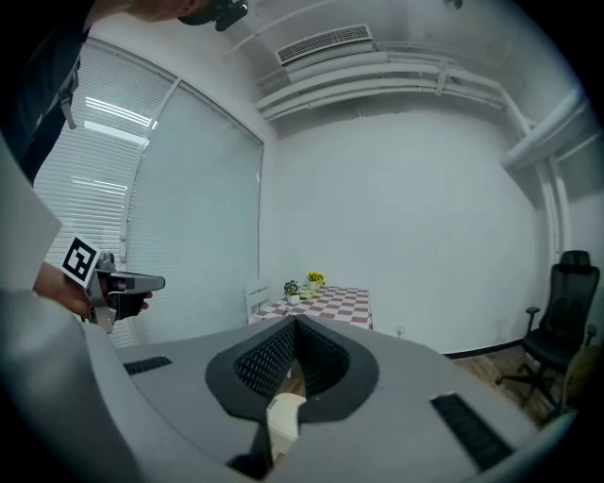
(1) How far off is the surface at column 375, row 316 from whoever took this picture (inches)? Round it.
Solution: The depth is 44 inches.
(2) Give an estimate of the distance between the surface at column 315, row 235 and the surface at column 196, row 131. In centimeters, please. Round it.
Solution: About 133 centimeters.
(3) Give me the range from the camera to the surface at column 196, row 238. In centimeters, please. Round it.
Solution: It's roughly 84 centimeters from the lens.
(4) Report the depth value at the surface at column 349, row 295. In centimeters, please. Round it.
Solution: The camera is 104 centimeters from the surface at column 349, row 295.
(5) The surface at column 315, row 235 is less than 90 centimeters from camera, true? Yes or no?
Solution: No
